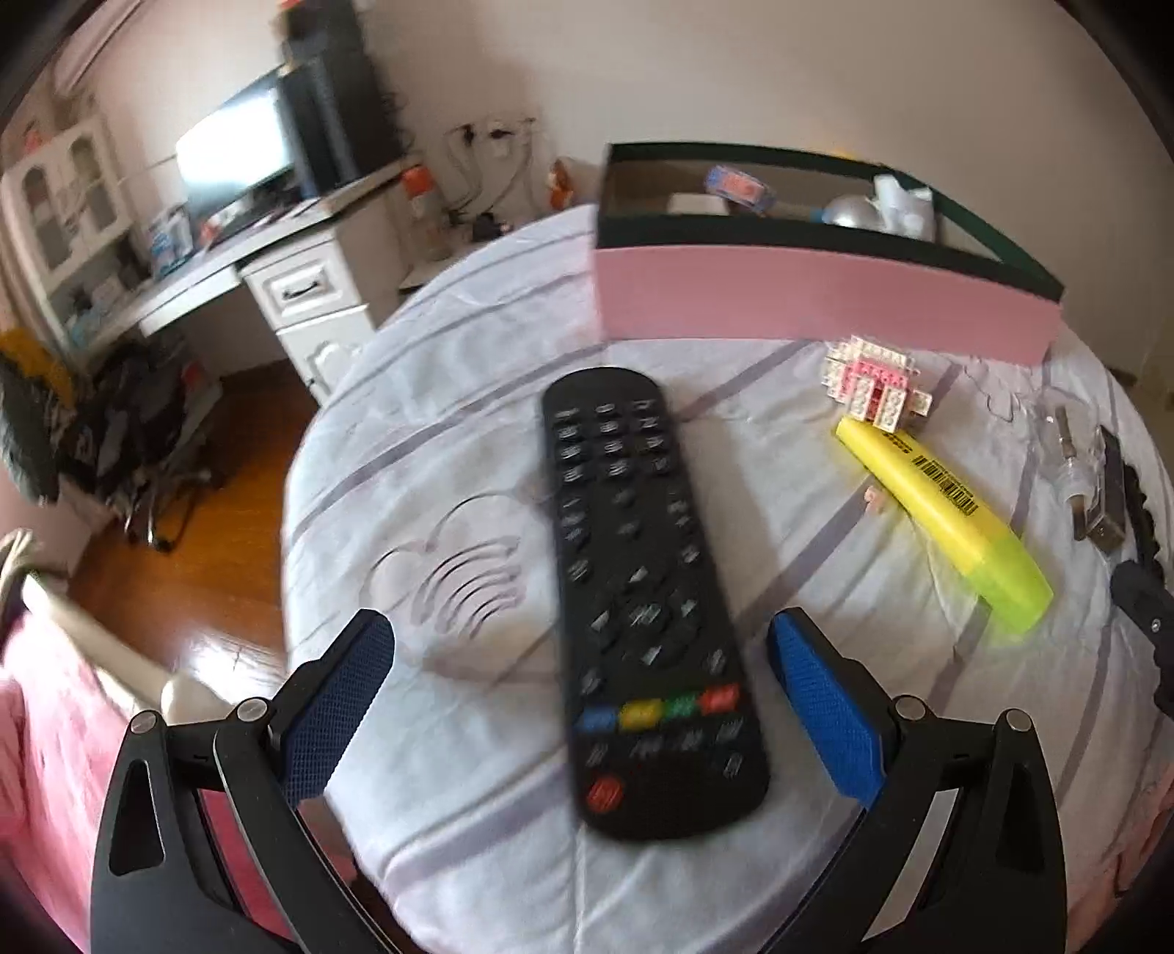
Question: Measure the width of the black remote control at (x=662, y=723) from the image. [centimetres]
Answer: 4.0 centimetres

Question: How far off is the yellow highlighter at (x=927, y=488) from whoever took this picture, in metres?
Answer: 0.111 metres

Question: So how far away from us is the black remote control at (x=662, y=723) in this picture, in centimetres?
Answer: 8.8 centimetres

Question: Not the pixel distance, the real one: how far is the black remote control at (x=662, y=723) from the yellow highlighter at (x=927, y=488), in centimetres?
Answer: 10.8 centimetres

